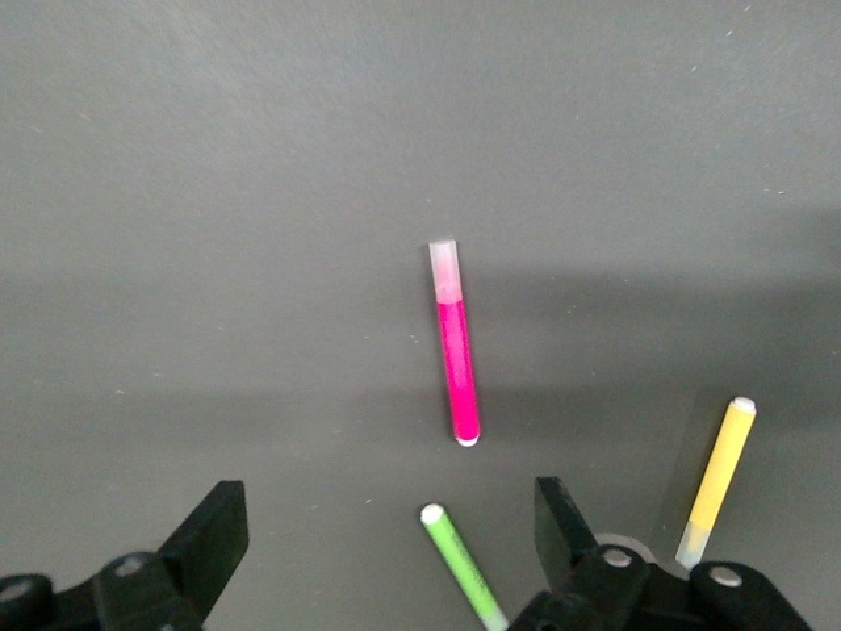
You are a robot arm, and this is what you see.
the pink marker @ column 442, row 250 sideways distance from gripper: Right by 2.0 cm.
sensor-to-pink marker distance: 29.5 cm.
